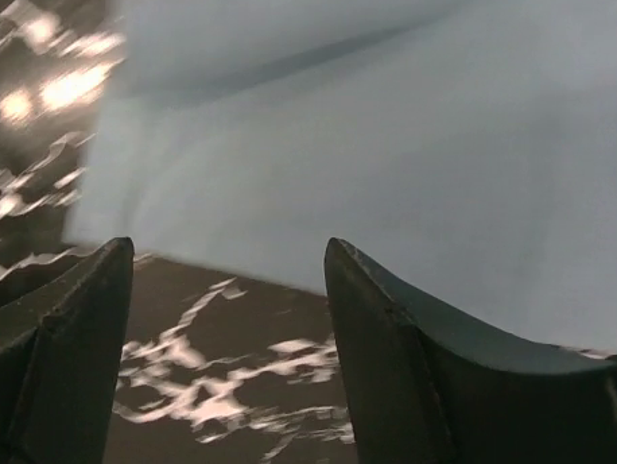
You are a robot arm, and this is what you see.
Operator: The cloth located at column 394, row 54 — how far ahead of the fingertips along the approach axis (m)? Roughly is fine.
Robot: 0.10 metres.
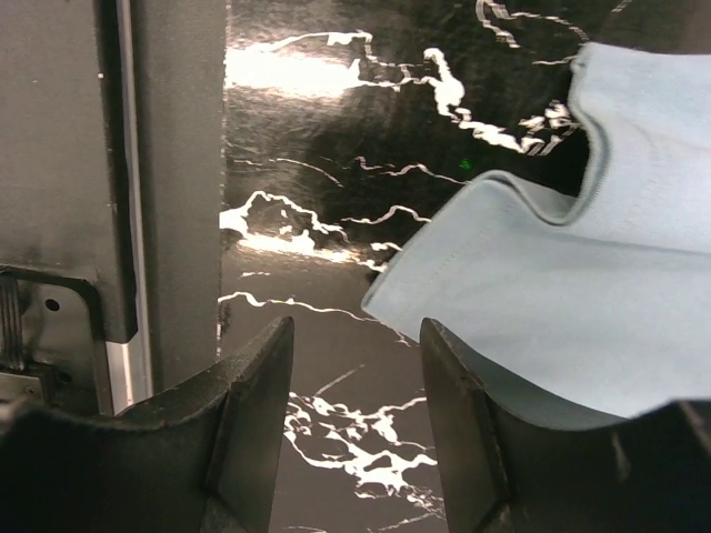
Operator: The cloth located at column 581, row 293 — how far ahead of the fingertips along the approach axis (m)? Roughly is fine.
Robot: 0.03 metres.
